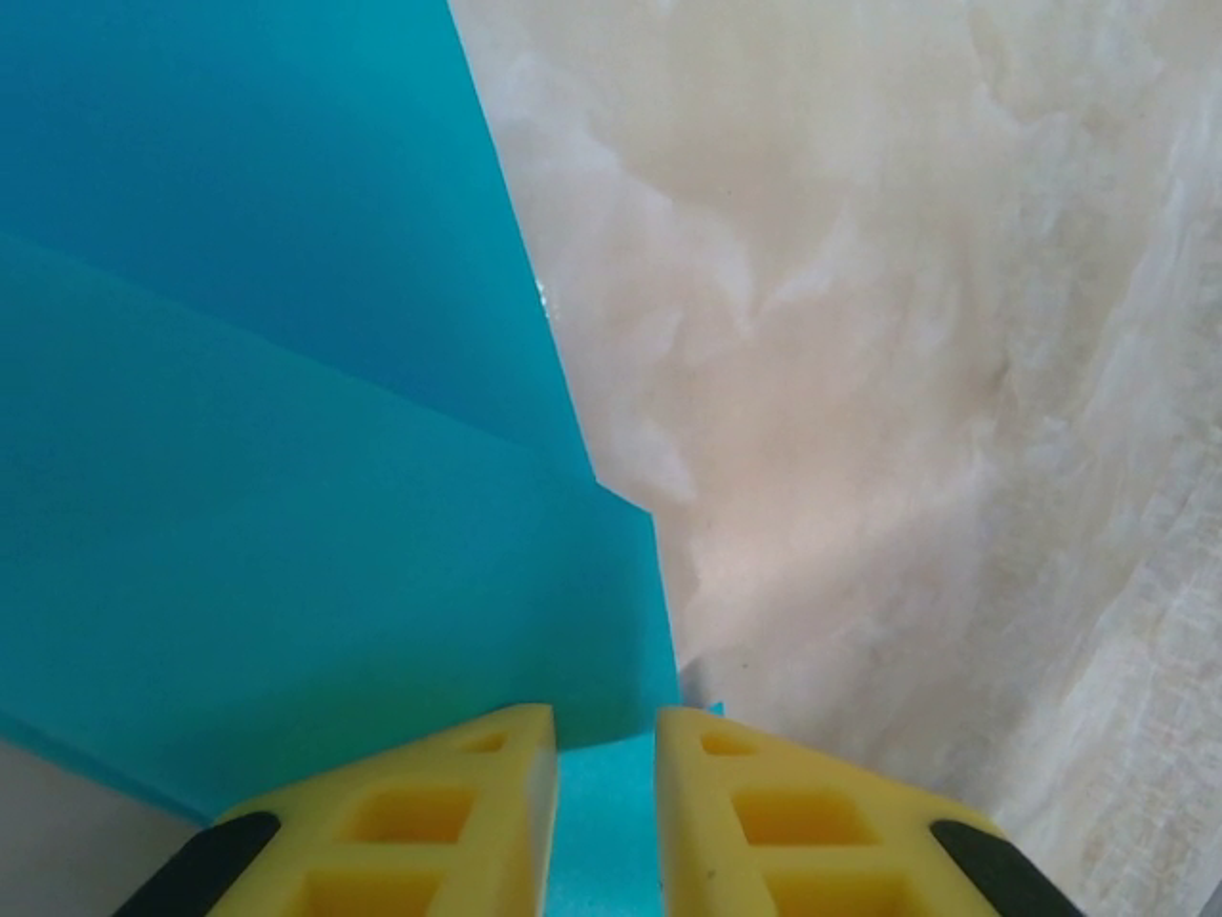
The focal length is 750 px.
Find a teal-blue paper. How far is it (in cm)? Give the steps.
Position in the image: (277, 572)
Edge pixels: (198, 813), (371, 387)
Size in the image = √((371 − 198)² + (813 − 387)²) = 460 px
True size ≈ 4.4 cm
Distance from the camera = focal length × true size / size in the image = 750 × 4.4 / 460 = 7.2 cm
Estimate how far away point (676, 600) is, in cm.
10.3
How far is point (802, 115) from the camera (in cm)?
9.7
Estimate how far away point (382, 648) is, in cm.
7.8
